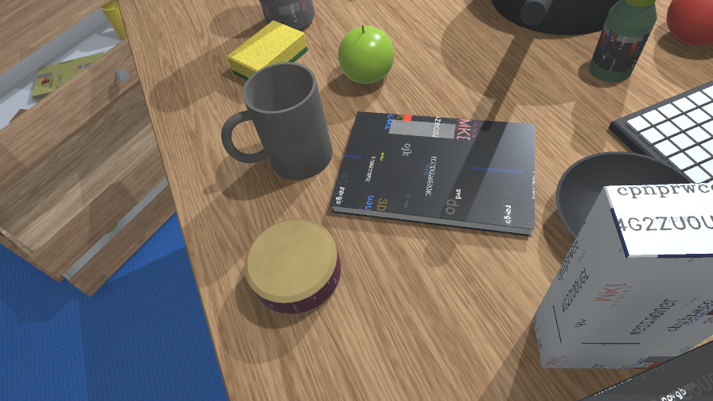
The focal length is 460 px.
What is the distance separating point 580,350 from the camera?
0.328 meters

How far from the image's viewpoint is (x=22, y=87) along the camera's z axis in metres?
1.196

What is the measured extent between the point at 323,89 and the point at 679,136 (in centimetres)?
39.4

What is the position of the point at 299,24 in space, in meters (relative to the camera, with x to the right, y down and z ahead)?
(-0.081, -0.249, 0.653)

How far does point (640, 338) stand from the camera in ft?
0.996

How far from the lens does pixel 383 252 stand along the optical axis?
44.4 cm

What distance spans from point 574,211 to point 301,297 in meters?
0.266

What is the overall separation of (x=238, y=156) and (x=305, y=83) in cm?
10.3

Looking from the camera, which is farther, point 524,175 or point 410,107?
point 410,107

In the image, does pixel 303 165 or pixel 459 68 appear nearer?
pixel 303 165

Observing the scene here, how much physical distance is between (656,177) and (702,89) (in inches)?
5.73

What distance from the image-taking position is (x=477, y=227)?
446mm

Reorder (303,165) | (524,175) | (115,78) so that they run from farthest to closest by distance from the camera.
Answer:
(115,78), (303,165), (524,175)

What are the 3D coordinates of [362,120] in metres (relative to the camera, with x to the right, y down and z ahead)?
(0.007, -0.092, 0.530)

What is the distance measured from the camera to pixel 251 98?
46.4 cm

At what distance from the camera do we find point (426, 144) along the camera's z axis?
498 mm

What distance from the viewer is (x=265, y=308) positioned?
0.425 m

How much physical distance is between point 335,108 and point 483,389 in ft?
1.161

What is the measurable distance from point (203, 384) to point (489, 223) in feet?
3.385

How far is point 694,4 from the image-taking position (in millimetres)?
514

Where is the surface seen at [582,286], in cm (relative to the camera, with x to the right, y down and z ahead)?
(13.4, 5.1, 27.3)

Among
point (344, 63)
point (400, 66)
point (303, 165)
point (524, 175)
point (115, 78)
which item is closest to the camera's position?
point (524, 175)
